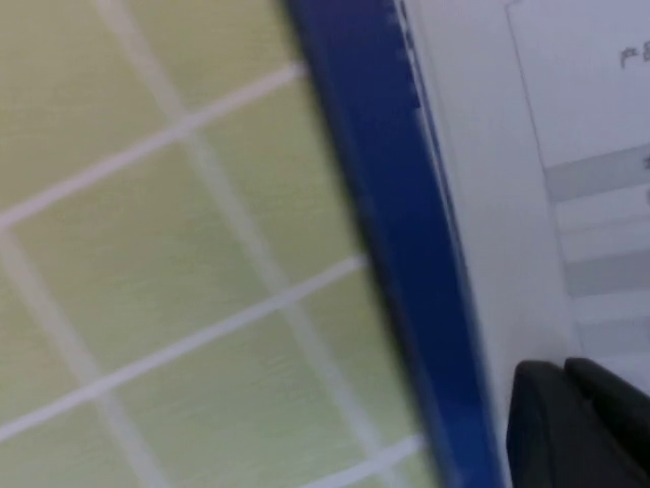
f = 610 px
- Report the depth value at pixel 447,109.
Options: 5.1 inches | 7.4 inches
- 5.1 inches
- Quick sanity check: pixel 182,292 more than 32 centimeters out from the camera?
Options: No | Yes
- No
